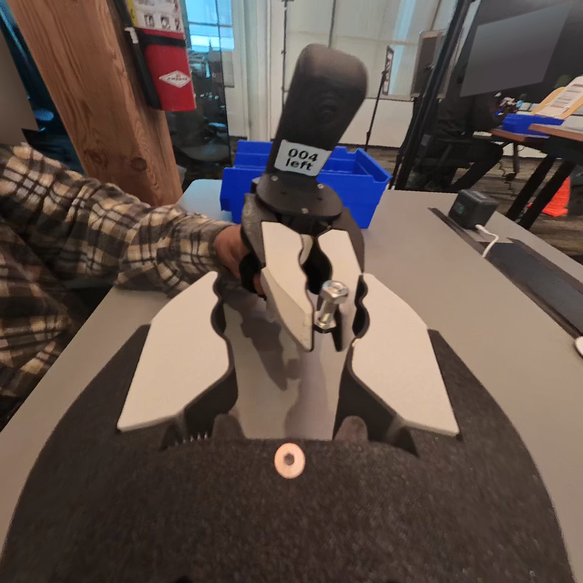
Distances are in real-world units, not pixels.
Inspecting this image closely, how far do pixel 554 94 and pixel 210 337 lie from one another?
3.435 metres

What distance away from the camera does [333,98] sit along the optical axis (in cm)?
14.7

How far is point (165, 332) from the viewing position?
8.5 cm

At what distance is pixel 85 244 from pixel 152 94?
454mm

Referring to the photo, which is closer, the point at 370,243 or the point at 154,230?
the point at 154,230

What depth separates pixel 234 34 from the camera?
342.2cm

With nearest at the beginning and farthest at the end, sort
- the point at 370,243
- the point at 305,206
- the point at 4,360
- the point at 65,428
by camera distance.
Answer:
the point at 65,428 < the point at 305,206 < the point at 4,360 < the point at 370,243

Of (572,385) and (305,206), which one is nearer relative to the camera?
(305,206)

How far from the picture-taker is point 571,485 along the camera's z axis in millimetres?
187

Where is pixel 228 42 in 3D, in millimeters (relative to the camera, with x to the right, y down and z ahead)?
(-891, -3539, 3474)

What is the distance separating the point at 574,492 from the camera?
0.602ft

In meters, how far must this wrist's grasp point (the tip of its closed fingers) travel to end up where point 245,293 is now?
0.192

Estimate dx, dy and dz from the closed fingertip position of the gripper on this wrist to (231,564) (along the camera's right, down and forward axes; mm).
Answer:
(-9, 51, -106)

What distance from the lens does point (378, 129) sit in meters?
4.524

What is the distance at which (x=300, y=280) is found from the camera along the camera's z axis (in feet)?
0.494

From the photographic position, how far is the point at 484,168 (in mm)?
2127

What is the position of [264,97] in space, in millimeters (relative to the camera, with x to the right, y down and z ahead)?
(-427, -3075, 3886)

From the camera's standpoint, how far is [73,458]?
0.172 ft

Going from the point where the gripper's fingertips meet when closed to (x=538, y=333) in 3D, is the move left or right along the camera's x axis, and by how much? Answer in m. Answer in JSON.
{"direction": "right", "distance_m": 0.307}

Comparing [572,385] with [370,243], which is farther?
[370,243]

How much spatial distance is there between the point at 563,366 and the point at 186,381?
0.390m

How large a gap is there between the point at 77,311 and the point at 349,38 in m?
5.392

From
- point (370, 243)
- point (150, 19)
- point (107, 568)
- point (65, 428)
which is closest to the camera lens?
point (107, 568)

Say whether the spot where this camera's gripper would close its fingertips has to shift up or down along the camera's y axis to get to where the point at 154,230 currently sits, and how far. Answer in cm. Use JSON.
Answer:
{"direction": "up", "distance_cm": 6.5}

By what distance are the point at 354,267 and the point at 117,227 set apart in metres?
0.300

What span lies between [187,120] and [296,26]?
3.042 m

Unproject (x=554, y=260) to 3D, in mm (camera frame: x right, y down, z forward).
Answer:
(475, -56, 442)
